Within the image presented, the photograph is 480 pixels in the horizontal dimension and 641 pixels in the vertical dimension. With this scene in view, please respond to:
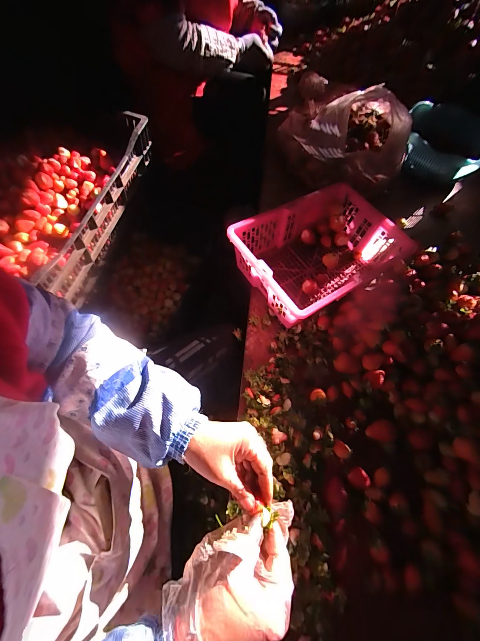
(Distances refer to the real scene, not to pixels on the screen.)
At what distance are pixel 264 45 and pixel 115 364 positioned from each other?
3.475 ft

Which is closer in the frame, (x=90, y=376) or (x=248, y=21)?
(x=90, y=376)

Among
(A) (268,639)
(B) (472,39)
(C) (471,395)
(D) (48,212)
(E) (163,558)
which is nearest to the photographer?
(A) (268,639)

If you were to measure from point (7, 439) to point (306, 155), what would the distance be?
723 mm

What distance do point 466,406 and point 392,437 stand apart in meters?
0.11

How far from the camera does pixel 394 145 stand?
574 millimetres

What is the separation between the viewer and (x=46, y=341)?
28.0cm

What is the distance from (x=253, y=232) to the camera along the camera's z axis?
0.51 metres

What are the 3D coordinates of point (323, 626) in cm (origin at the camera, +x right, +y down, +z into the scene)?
(9.6, 35.1, 32.0)

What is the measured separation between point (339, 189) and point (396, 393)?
15.85 inches

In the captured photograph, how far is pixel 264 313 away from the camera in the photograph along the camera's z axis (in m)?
0.51

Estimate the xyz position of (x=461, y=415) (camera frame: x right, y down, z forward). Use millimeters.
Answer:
(311, 133, 391)

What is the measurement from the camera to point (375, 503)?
1.227 ft

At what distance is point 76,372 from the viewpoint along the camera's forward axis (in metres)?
0.29

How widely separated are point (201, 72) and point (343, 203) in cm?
54.0

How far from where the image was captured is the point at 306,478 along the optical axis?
0.38 m

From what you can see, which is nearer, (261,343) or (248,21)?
(261,343)

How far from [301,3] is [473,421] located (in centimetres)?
162.6

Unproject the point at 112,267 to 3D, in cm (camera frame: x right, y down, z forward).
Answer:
(-37.1, -15.5, 81.3)

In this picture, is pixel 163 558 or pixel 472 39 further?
pixel 472 39

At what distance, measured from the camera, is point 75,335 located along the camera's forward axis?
30.5 centimetres

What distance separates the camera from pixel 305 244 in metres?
0.59

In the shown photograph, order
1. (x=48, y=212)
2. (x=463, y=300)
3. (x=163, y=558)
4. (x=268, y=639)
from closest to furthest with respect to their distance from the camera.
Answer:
(x=268, y=639) < (x=163, y=558) < (x=463, y=300) < (x=48, y=212)
